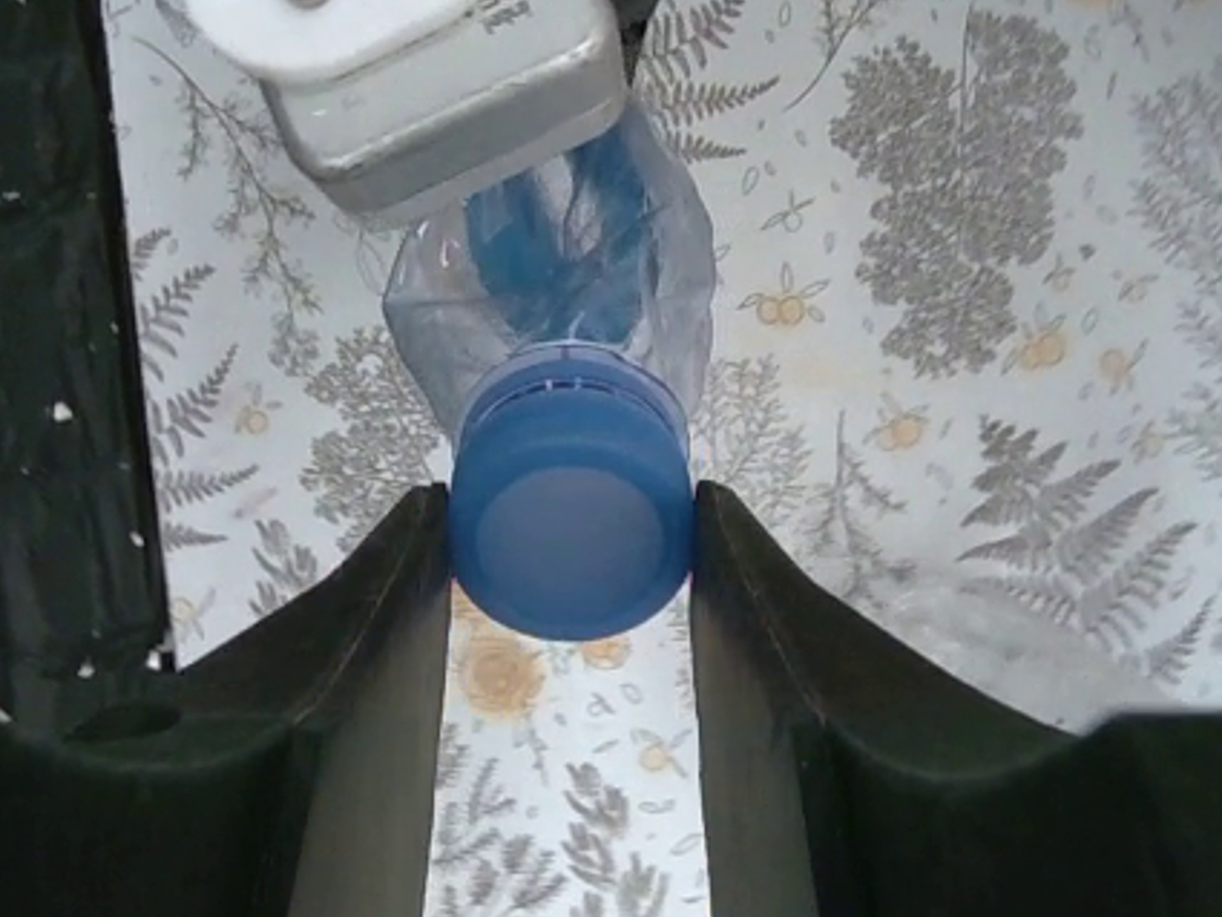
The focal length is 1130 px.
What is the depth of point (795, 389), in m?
0.41
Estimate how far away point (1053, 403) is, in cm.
40.8
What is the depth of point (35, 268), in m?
0.40
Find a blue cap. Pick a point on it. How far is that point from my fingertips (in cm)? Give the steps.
Where the fingertips would meet: pixel (574, 511), depth ≈ 14.9 cm
Blue cap: pixel (573, 481), depth ≈ 13.6 cm
Forward = object depth − fingertip depth = 13.6 − 14.9 = -1.3 cm
Right of the fingertips ≈ 0.0 cm
Down from the fingertips ≈ -0.5 cm
Straight-line distance = √(forward² + right² + down²) = √((-1.3)² + 0.0² + (-0.5)²) = 1.4 cm
